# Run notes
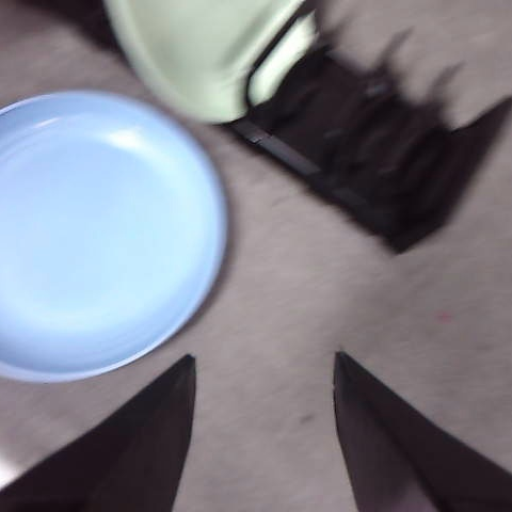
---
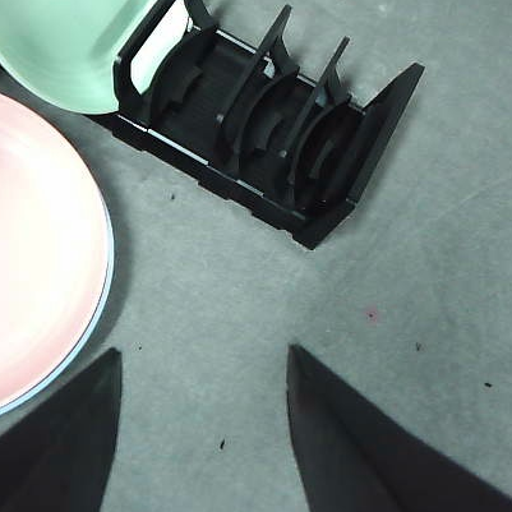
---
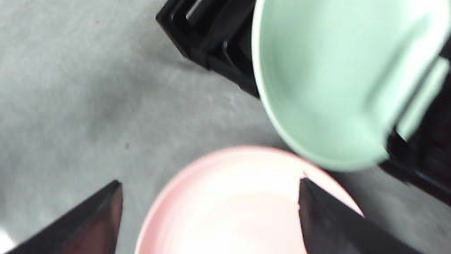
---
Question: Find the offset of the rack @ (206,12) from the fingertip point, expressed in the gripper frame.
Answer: 0.00 meters left, 0.00 meters up, 0.32 meters forward

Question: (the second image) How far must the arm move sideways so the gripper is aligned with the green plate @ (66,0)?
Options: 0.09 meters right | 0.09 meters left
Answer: 0.09 meters left

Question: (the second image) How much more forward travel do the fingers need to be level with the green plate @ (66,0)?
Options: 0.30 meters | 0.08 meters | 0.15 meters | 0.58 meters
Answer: 0.30 meters

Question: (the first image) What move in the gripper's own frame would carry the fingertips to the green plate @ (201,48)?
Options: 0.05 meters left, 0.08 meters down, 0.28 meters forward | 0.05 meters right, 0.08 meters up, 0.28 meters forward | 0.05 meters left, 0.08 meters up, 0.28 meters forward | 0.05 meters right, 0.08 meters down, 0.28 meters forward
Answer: 0.05 meters left, 0.08 meters up, 0.28 meters forward

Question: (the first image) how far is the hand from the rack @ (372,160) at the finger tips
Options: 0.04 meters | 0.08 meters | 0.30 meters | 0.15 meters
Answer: 0.30 meters

